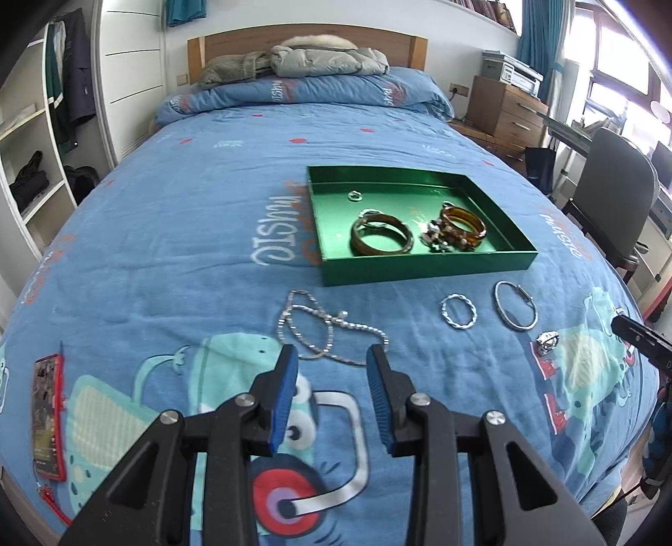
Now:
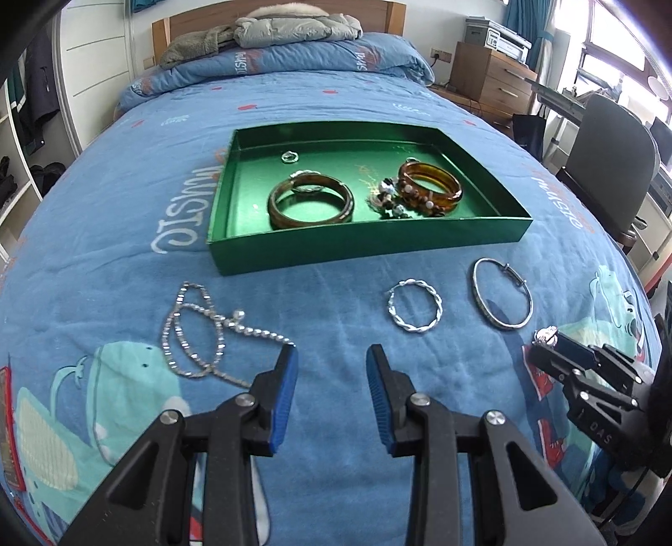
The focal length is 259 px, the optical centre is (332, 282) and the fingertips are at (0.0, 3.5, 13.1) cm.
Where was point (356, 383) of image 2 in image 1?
[427, 360]
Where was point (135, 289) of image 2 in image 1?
[241, 292]
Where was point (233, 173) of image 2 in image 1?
[312, 205]
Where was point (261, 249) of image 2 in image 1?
[359, 268]
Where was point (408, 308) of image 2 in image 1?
[454, 313]
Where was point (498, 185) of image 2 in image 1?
[512, 225]
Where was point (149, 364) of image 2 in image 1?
[265, 350]
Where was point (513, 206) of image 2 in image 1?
[523, 241]
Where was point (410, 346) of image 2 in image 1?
[458, 337]
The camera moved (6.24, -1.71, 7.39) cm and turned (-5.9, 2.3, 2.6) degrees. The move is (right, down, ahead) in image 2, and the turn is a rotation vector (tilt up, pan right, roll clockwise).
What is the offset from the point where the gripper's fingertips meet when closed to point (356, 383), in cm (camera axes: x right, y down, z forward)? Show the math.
Same point in image 1: (427, 360)
Lens distortion: too large to triangulate
Estimated depth ≈ 14.4 cm
Right of the camera ≈ 1.4 cm
Down from the camera ≈ 5.9 cm
From the fingertips = (right, down, depth) - fingertips = (1.4, 5.9, 14.4) - (0.0, 3.5, 13.1) = (1.4, 2.4, 1.3) cm
Would the fingertips close on that exact spot? no
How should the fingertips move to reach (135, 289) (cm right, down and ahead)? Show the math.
Same point in image 1: (241, 292)
Lens distortion: too large to triangulate
Estimated depth ≈ 16.7 cm
Right of the camera ≈ -16.3 cm
Down from the camera ≈ 0.5 cm
From the fingertips = (right, down, depth) - fingertips = (-16.3, 0.5, 16.7) - (0.0, 3.5, 13.1) = (-16.3, -3.0, 3.6) cm
Would the fingertips close on that exact spot? no
